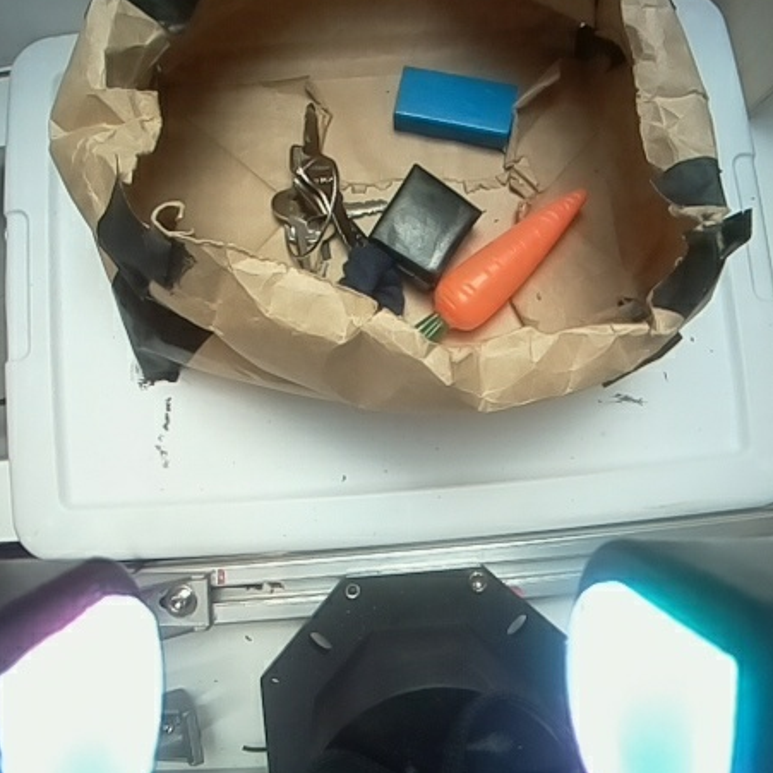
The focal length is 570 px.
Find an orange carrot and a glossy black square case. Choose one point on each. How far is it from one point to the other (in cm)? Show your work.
Orange carrot: pixel (509, 264), depth ≈ 27.7 cm
Glossy black square case: pixel (424, 221), depth ≈ 28.1 cm
Difference in the image plane ≈ 4.7 cm
Depth difference = 28.1 − 27.7 = 0.4 cm
Distance = √(difference in the image plane² + depth difference²) = √(4.7² + 0.4²) = 4.7 cm
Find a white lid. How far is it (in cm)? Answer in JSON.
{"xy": [391, 470], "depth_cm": 29.9}
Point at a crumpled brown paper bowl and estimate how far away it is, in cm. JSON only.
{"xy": [324, 343], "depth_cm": 18.9}
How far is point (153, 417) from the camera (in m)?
0.307
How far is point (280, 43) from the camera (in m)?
0.304
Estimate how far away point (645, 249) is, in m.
0.269
